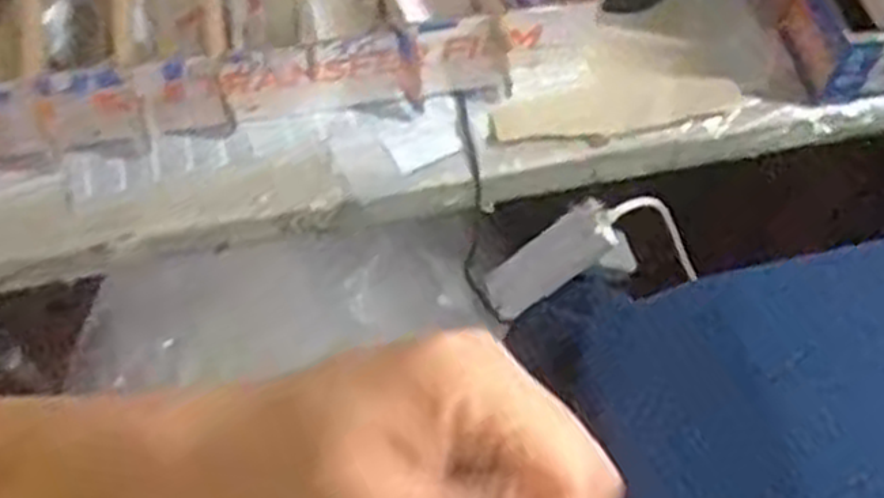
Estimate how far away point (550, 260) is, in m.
0.811
